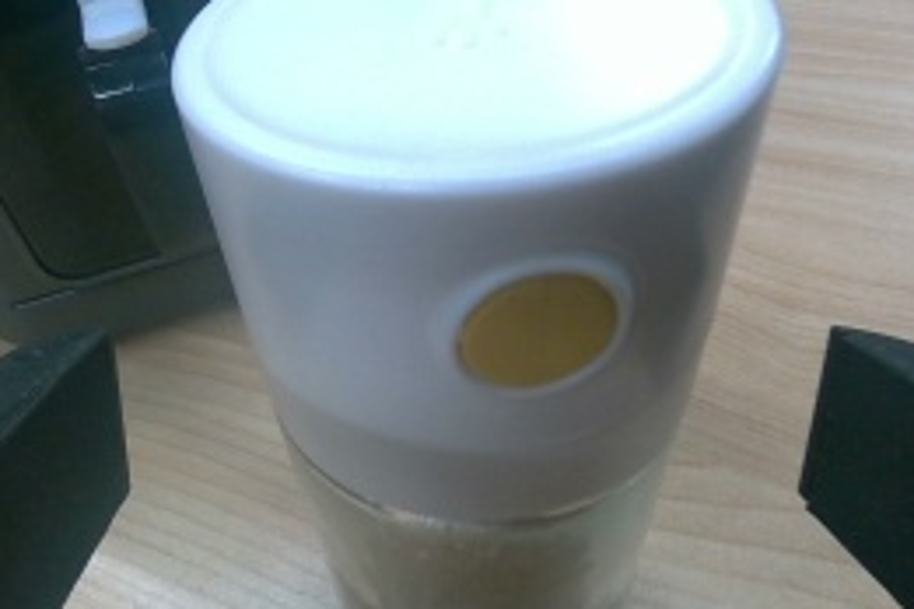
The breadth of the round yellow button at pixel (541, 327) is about 0.014 m.
